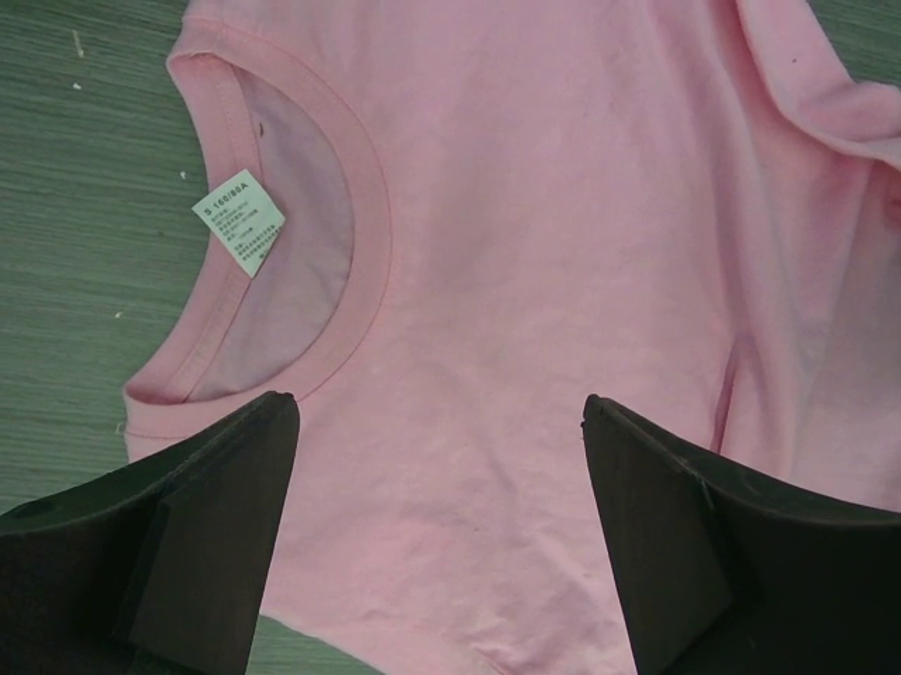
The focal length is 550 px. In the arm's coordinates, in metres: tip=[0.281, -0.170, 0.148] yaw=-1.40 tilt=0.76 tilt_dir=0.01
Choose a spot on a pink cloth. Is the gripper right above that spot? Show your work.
Pink cloth: pixel (552, 204)
Where the gripper would land: (400, 343)
Error right in the picture ≈ 0.076 m
Error up in the picture ≈ 0.069 m
Picture right, in the arm's axes = (cos(yaw), sin(yaw)) = (cos(-1.40), sin(-1.40)) = (0.170, -0.985)
Picture up, in the arm's axes = (-sin(yaw), cos(yaw)) = (0.985, 0.170)
Move = error right · picture right + error up · picture up = 0.076 · (0.170, -0.985) + 0.069 · (0.985, 0.170) = (0.081, -0.063) m
Goal = tip + move = (0.281, -0.170) + (0.081, -0.063) = (0.362, -0.233) m
Distance to move = √(0.081² + (-0.063)²) = 0.103 m
Lined up (within 0.02 m)? 0.103 ≥ 0.02, so no
